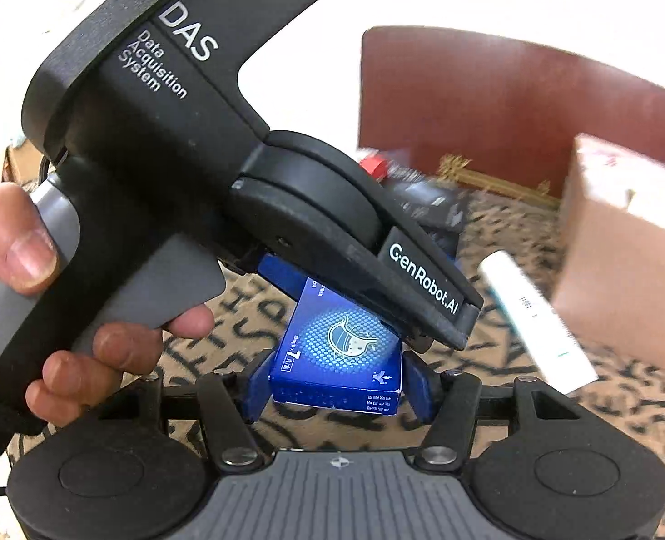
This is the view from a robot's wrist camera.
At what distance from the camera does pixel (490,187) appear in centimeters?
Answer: 46 centimeters
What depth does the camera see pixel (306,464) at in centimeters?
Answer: 5 centimeters
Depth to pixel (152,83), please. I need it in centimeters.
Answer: 5 centimeters
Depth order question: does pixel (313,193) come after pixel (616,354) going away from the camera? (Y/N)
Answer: N
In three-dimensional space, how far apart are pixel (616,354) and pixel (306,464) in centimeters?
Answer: 27 centimeters
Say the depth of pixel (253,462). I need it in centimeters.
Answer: 5 centimeters
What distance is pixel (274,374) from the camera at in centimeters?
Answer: 12 centimeters
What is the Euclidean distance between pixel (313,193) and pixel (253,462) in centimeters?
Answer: 5 centimeters
